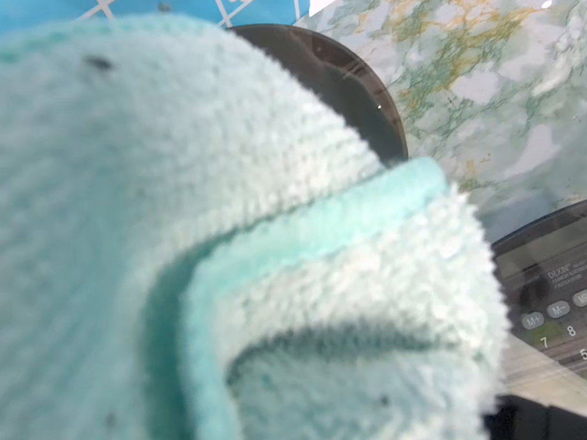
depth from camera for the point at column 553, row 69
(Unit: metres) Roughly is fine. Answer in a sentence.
The point at column 553, row 69 is at a depth of 0.45 meters.

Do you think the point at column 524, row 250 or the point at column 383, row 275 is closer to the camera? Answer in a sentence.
The point at column 524, row 250 and the point at column 383, row 275 differ in depth, and the closer of them is the point at column 383, row 275.

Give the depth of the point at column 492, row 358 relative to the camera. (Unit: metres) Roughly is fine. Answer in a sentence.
In this image, the depth of the point at column 492, row 358 is roughly 0.07 meters.

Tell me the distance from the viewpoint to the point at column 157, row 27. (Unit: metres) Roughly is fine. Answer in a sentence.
The point at column 157, row 27 is at a depth of 0.07 meters.

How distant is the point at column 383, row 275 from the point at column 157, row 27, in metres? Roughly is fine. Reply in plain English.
Straight-line distance, the point at column 157, row 27 to the point at column 383, row 275: 0.05 meters.

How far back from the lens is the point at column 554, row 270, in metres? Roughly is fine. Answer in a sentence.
Along the camera's viewing axis, the point at column 554, row 270 is 0.37 meters out.

